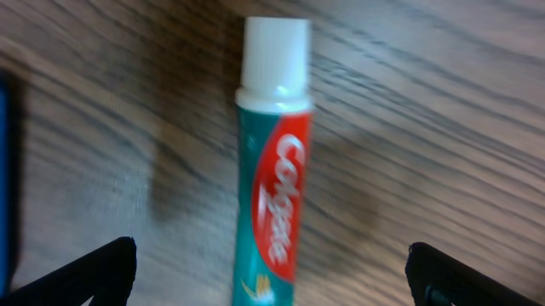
fingertips → the tube at <274, 171>:
32 millimeters
